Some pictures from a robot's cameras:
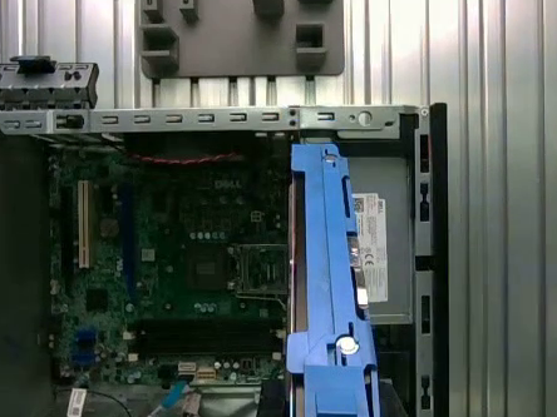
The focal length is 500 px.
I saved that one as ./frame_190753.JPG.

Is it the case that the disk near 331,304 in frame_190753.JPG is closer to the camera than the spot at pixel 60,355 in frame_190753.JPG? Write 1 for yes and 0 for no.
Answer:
1
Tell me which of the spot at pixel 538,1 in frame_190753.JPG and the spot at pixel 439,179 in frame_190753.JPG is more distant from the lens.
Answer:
the spot at pixel 538,1 in frame_190753.JPG
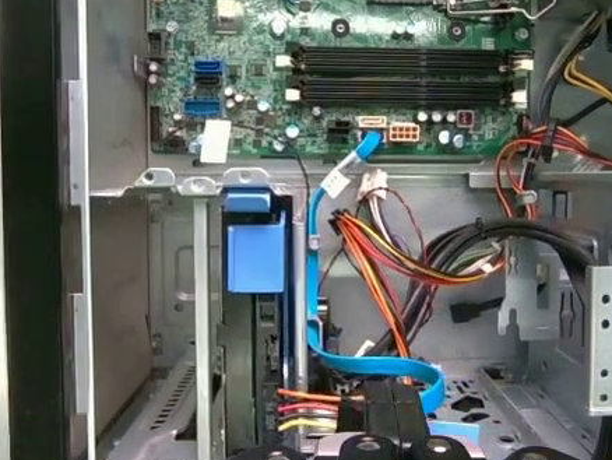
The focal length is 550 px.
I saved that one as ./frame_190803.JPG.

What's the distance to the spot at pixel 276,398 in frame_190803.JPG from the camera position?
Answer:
222 millimetres
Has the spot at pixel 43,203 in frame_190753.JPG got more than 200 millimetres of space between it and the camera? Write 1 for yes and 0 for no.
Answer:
1
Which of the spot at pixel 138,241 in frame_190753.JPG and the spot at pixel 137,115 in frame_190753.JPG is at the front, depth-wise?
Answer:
the spot at pixel 137,115 in frame_190753.JPG
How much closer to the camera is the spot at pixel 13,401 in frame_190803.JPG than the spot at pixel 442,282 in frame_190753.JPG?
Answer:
131 millimetres
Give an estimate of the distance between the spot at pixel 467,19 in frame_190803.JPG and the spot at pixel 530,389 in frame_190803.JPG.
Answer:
245 millimetres
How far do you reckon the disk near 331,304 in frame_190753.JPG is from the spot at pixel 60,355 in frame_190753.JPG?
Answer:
440 millimetres
